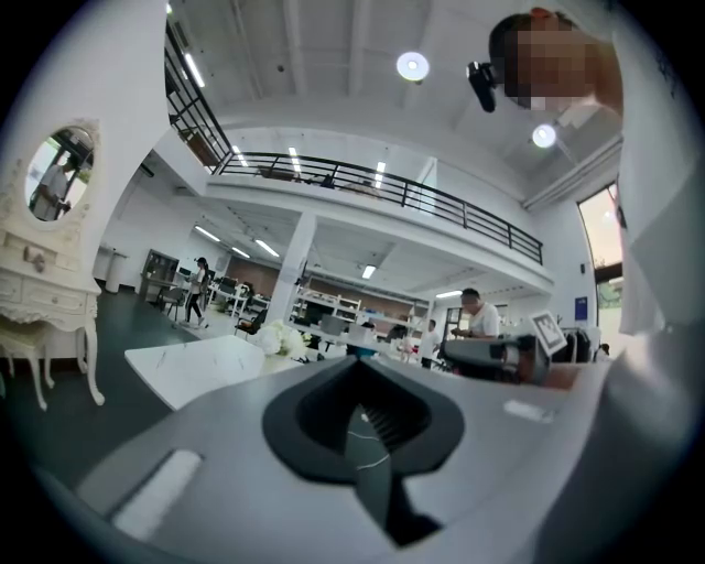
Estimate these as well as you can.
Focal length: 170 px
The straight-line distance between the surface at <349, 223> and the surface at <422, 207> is 166.5 centimeters.
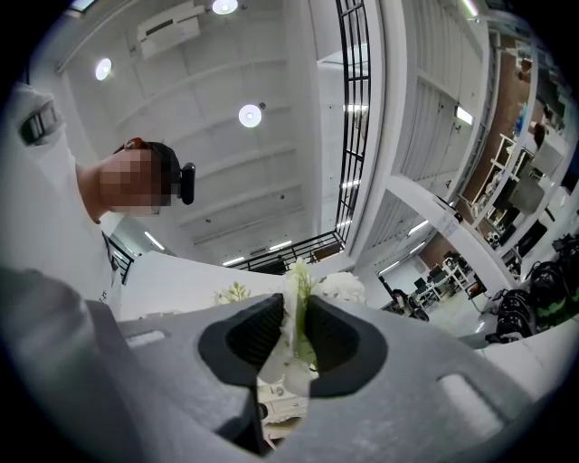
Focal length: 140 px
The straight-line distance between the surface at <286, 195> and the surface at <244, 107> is 385.2 centimeters.
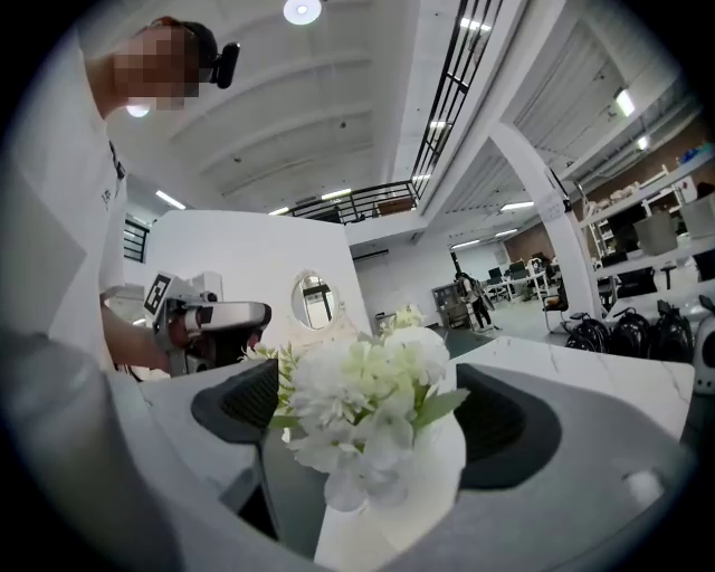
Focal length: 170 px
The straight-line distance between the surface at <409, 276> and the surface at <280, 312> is 360.8 centimeters.
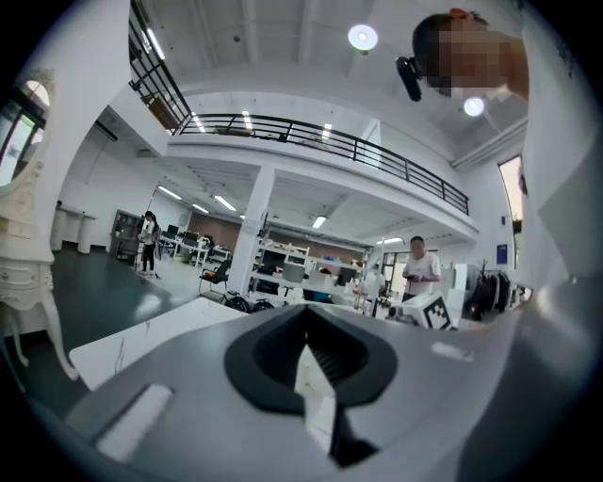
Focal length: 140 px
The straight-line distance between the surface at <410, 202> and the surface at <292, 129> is 274.7 centimeters.
